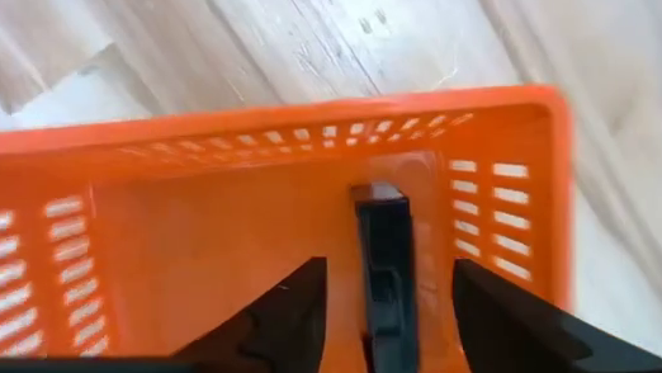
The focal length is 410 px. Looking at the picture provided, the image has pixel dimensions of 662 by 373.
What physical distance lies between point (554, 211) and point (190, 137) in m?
0.086

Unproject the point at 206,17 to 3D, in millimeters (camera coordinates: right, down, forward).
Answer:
(-42, -57, 144)

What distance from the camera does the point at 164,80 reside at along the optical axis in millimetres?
146

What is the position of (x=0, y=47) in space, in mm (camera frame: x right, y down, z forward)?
(-109, -46, 143)

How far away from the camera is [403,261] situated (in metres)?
0.117

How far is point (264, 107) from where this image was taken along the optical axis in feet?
0.485

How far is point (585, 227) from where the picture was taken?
0.516 ft

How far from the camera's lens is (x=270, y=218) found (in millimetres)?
151

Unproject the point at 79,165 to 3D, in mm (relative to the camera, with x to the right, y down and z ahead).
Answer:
(-69, -6, 116)

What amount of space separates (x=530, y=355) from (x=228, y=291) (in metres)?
0.114

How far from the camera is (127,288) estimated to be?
5.99 inches

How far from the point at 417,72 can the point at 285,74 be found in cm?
4.7

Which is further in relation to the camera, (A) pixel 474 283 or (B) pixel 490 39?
(B) pixel 490 39

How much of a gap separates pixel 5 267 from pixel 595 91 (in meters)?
0.198

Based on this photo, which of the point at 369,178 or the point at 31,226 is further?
the point at 369,178

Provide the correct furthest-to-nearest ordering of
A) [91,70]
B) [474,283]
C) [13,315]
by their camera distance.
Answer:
[91,70] > [13,315] > [474,283]

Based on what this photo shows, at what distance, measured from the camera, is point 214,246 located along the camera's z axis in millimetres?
152

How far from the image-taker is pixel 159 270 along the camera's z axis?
0.152m

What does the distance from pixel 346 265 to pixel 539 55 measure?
4.13 inches

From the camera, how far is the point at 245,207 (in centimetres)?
15.1

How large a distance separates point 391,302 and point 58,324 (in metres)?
0.102

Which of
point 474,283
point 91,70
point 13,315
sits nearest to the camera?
point 474,283

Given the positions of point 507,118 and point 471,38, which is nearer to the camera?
point 507,118
